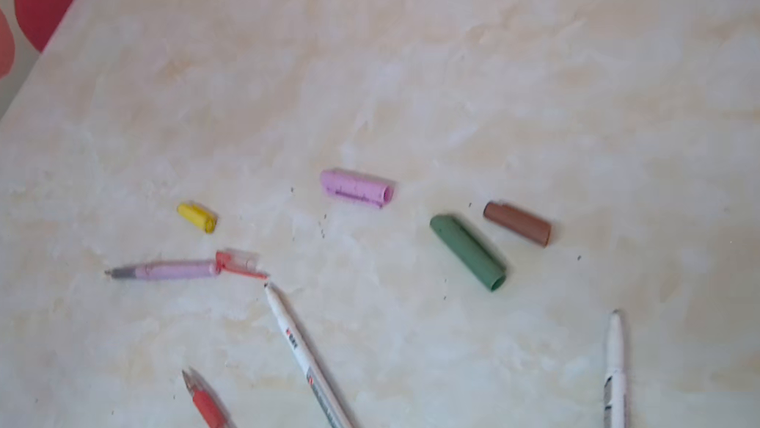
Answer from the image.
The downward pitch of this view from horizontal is 57 deg.
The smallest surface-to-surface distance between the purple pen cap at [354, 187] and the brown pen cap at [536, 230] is 6.7 cm.
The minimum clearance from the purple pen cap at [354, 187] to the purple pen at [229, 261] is 7.6 cm.
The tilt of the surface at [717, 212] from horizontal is 0 deg.
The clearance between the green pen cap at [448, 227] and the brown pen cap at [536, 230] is 1.3 cm.
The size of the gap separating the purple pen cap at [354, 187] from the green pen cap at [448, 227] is 3.8 cm.
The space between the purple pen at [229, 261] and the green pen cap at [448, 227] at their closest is 13.8 cm.
